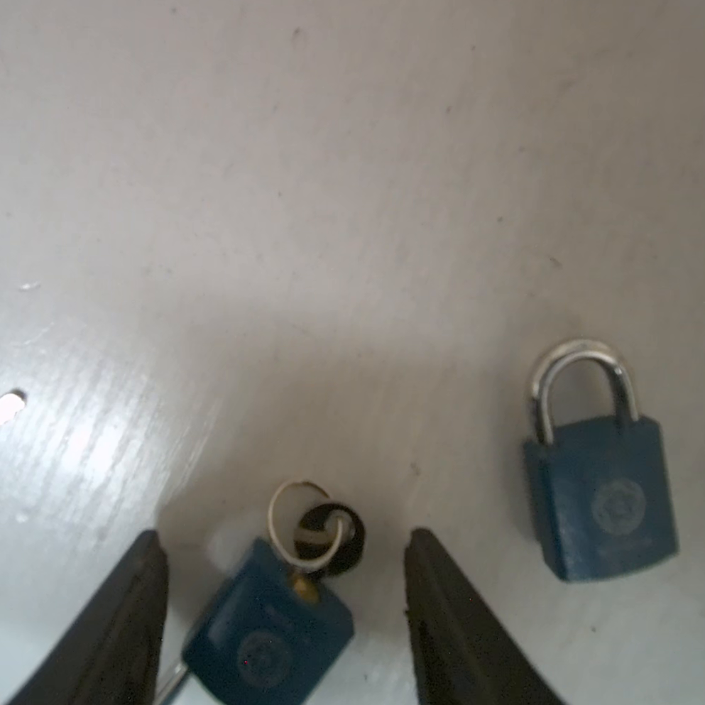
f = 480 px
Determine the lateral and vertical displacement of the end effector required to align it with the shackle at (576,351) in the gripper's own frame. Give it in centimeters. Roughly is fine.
6cm to the right; 3cm up
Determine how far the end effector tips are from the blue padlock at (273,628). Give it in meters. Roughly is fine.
0.01m
